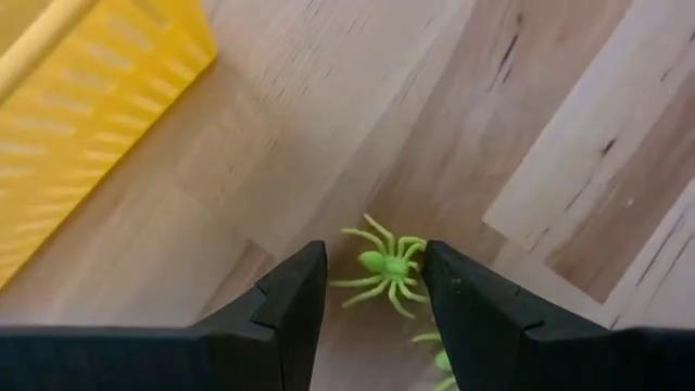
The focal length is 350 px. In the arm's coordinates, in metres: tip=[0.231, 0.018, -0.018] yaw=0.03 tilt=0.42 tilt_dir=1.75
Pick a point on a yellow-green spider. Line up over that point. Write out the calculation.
Yellow-green spider: pixel (379, 266)
Where the gripper would land: (382, 259)
Gap right in the image ≈ -0.001 m
Gap up in the image ≈ -0.002 m
Image right, in the arm's axes = (cos(yaw), sin(yaw)) = (cos(0.03), sin(0.03)) = (1.000, 0.030)
Image up, in the arm's axes = (-sin(yaw), cos(yaw)) = (-0.030, 1.000)
Move = gap right · image right + gap up · image up = -0.001 · (1.000, 0.030) + (-0.002) · (-0.030, 1.000) = (-0.001, -0.002) m
Goal = tip + move = (0.231, 0.018) + (-0.001, -0.002) = (0.230, 0.016) m
Length of the move = √((-0.001)² + (-0.002)²) = 0.002 m
Lined up before moving (within 0.02 m)? 0.002 < 0.02, so yes
